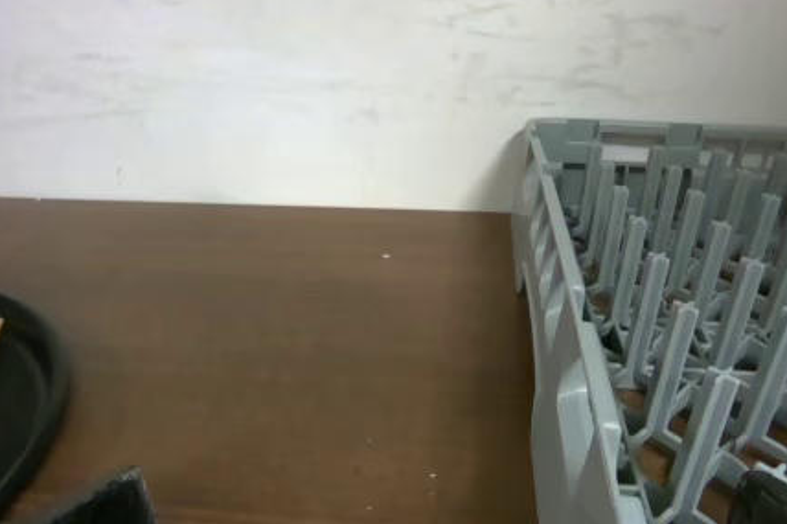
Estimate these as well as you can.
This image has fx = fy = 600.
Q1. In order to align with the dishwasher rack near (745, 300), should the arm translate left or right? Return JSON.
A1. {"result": "right"}

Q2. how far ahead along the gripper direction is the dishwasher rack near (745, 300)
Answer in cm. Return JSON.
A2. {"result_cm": 24.2}

